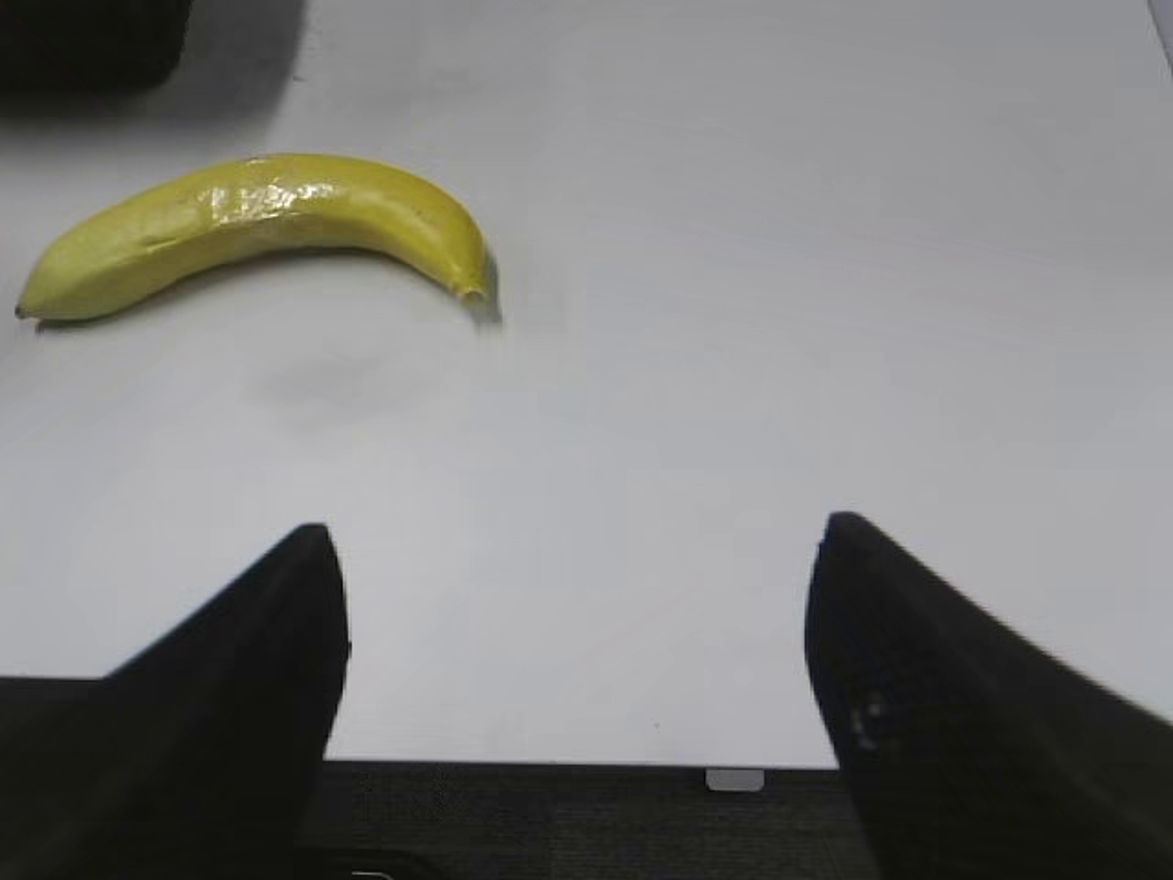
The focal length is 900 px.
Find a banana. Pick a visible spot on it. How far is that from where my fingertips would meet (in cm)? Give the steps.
Where the fingertips would meet: pixel (581, 595), depth ~ 12.1 cm
Banana: pixel (257, 224), depth ~ 35.5 cm
Forward = object depth - fingertip depth = 35.5 - 12.1 = 23.4 cm
Right of the fingertips ~ -13.0 cm
Down from the fingertips ~ -9.7 cm
Total distance = sqrt(forward**2 + right**2 + down**2) = sqrt(23.4**2 + (-13.0)**2 + (-9.7)**2) = 28.5 cm
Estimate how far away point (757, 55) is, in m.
0.424
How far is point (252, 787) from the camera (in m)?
0.091
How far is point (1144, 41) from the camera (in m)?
0.428
